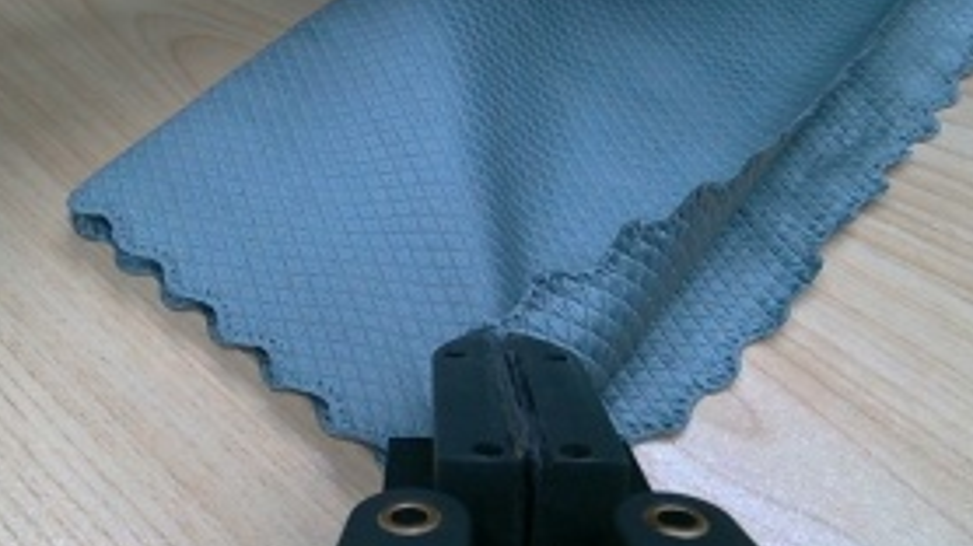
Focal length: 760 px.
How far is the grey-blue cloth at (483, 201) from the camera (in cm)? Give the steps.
Real size ≈ 15.1 cm
Edges: (71, 201), (866, 201)
Size in pixels = 866 − 71 = 795 px
Distance = focal length × real size / size in pixels = 760 × 15.1 / 795 = 14.4 cm
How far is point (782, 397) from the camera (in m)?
0.123
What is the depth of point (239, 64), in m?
0.163
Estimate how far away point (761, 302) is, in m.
0.133
